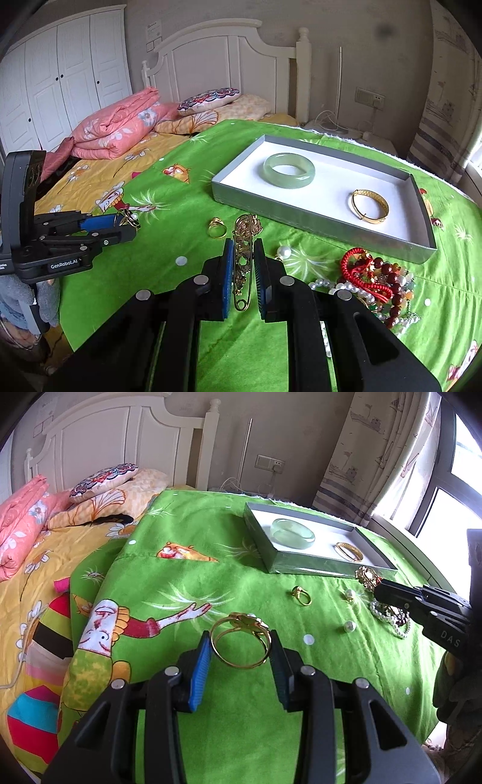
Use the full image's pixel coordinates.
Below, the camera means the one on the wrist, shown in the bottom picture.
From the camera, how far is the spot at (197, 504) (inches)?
Roughly 13.5 in

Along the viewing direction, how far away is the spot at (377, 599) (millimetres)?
Roughly 149 mm

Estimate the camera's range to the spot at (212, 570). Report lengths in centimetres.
Roughly 20.5 cm

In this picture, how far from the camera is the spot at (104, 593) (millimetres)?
Roughly 150 mm

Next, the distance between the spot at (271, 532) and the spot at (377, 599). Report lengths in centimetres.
Roughly 18.9 cm

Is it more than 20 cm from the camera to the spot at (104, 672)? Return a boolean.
False

